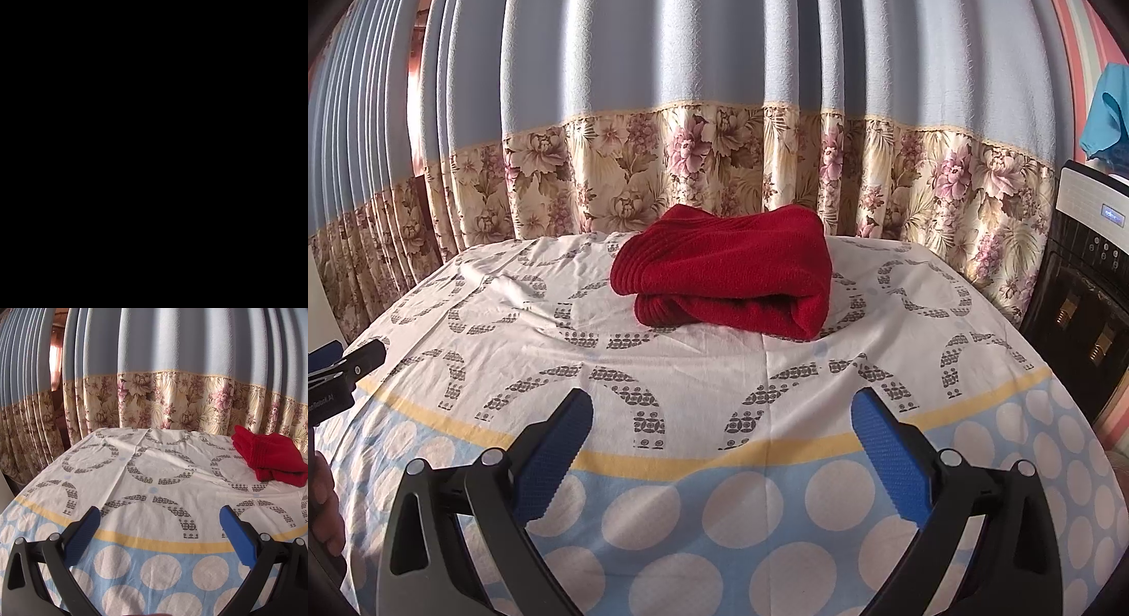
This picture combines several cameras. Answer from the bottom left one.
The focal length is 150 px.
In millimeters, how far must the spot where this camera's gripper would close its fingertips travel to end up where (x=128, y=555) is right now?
94

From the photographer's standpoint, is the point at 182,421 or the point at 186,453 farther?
the point at 182,421

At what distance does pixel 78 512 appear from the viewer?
0.696 ft

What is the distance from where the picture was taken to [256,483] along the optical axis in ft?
0.885

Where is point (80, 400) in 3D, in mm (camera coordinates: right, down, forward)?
(-416, -342, 686)

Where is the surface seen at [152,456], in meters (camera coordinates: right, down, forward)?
(-0.005, -0.015, 0.380)

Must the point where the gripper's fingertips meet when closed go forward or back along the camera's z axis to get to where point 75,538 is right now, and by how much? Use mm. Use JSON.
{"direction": "back", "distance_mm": 68}

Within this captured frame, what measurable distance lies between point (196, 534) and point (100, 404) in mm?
763

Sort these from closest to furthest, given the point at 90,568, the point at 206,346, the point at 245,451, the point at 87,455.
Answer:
1. the point at 90,568
2. the point at 245,451
3. the point at 87,455
4. the point at 206,346

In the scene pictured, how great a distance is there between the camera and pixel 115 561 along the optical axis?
0.146 metres

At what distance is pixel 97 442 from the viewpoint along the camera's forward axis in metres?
0.470

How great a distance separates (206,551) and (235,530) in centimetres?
11.5

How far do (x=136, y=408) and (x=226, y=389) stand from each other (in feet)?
1.493

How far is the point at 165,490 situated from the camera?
26.7 centimetres

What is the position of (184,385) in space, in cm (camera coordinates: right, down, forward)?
(13.6, -35.0, 59.4)

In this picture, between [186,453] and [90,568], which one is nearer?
[90,568]

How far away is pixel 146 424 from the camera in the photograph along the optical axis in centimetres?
79.2

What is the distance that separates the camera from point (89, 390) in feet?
2.066

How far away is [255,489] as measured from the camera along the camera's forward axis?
0.254m

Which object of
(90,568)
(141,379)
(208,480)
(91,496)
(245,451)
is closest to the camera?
(90,568)

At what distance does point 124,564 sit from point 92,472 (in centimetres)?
22.4

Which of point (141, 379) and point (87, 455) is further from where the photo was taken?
point (141, 379)

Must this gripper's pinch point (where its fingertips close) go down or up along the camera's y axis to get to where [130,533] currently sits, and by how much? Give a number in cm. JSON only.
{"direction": "down", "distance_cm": 6.4}

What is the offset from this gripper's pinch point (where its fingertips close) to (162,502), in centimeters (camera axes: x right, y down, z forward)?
(0.9, 3.3, 10.9)

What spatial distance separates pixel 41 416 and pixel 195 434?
101.0cm

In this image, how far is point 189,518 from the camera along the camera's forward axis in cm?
20.9

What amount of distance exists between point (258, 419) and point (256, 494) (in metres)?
0.510
